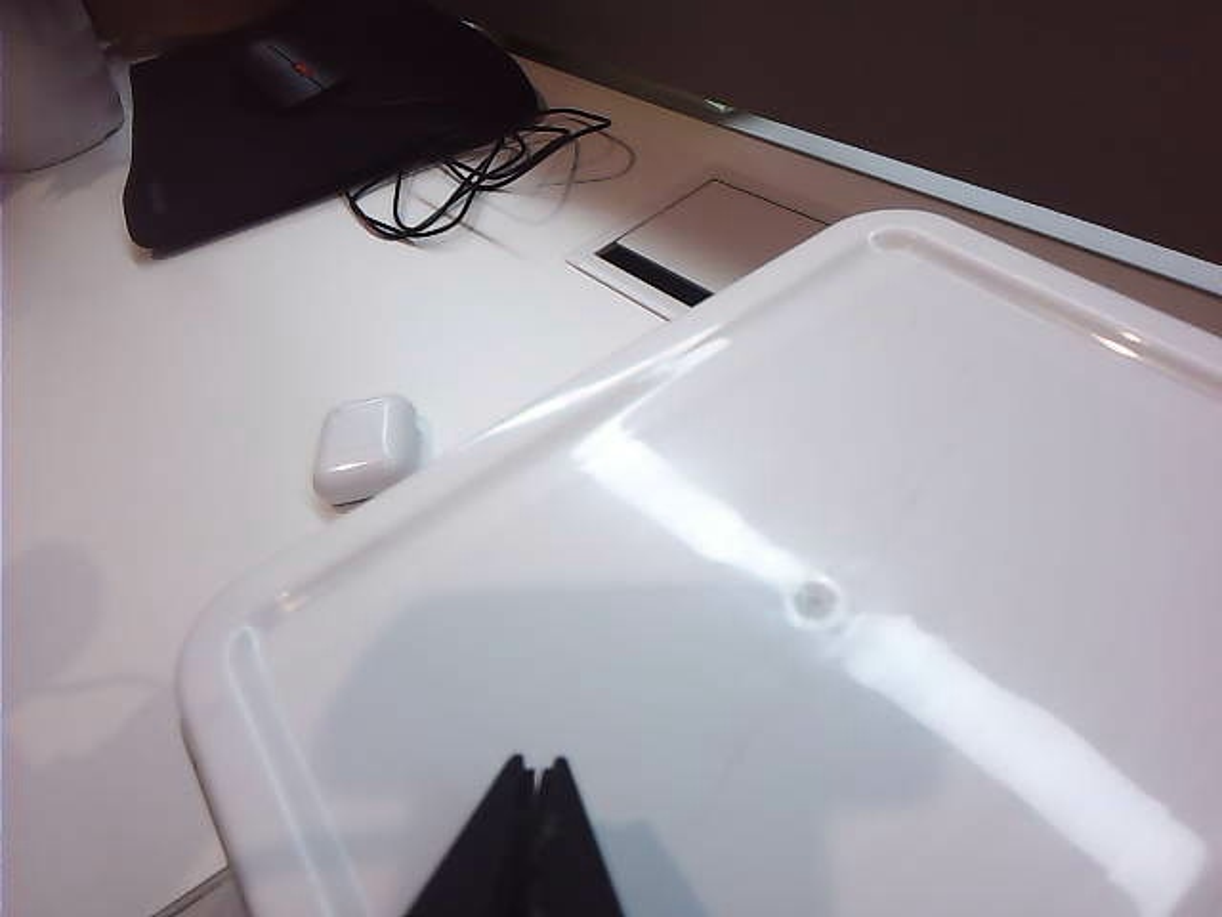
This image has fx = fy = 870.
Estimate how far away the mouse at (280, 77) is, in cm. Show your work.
True size ≈ 5.1 cm
Opposite edges: (262, 95), (307, 51)
Size in the image = √((307 − 262)² + (95 − 51)²) = 63 px
Depth = focal length × true size ÷ size in the image = 870 × 5.1 ÷ 63 = 70.4 cm
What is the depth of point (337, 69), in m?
0.67
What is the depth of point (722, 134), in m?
0.56
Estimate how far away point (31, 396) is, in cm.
49.7
